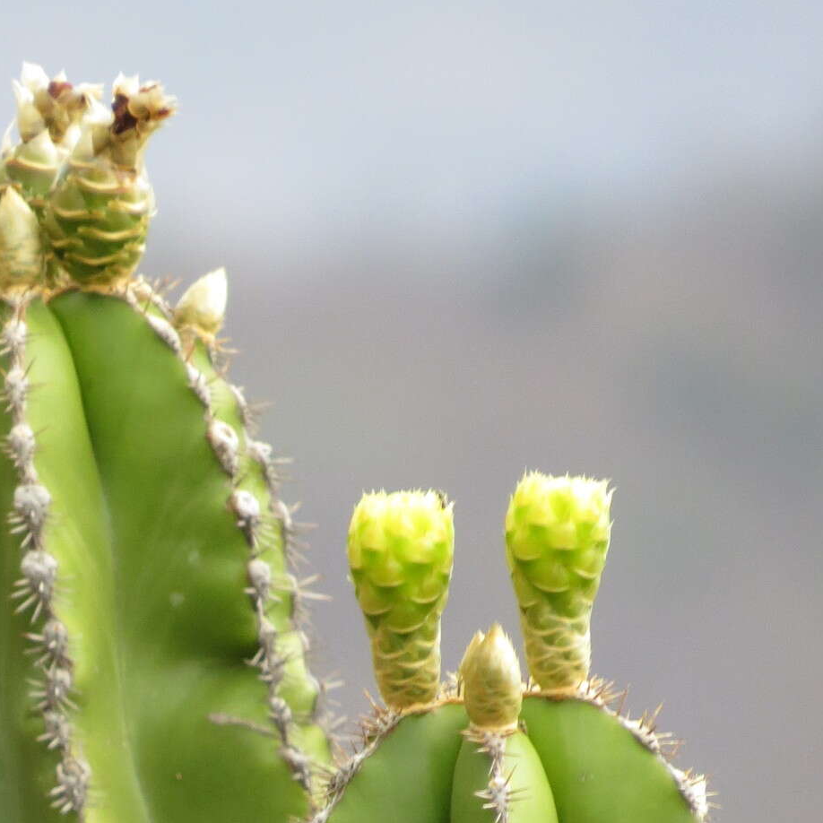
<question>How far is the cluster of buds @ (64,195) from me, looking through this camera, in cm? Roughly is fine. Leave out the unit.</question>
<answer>61</answer>
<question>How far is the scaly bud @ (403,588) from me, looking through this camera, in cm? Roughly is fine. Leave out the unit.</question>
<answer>57</answer>
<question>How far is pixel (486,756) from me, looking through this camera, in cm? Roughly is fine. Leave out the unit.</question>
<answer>55</answer>
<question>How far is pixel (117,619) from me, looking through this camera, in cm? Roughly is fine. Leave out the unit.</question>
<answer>62</answer>
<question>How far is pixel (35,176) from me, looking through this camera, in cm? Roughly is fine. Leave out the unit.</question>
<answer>62</answer>
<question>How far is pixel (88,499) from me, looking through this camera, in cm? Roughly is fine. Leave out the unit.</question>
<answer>61</answer>
